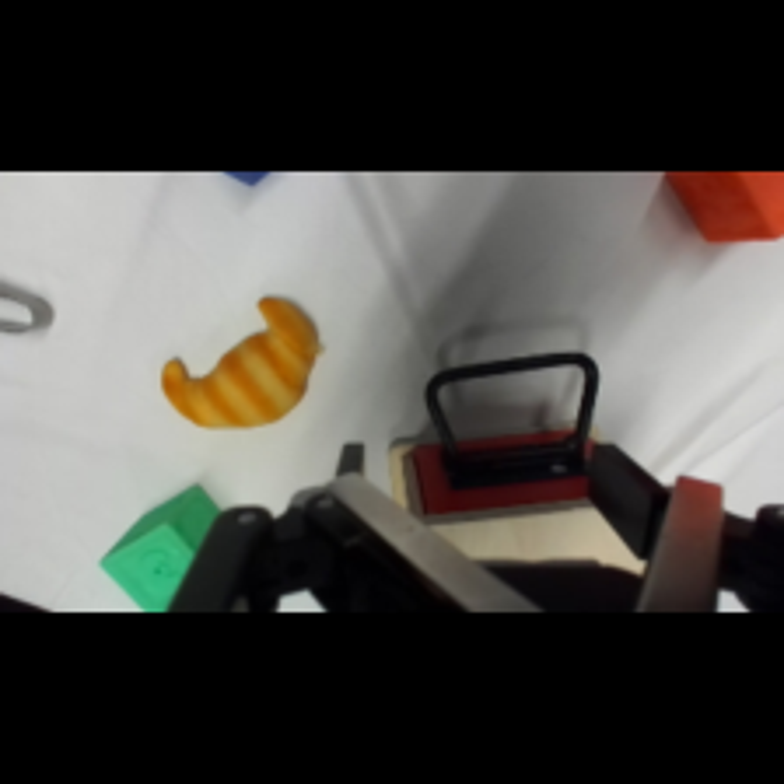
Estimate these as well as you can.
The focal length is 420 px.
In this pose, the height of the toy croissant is 27 mm.
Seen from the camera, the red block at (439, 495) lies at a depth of 251 mm.
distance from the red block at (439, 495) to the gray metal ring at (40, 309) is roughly 284 mm
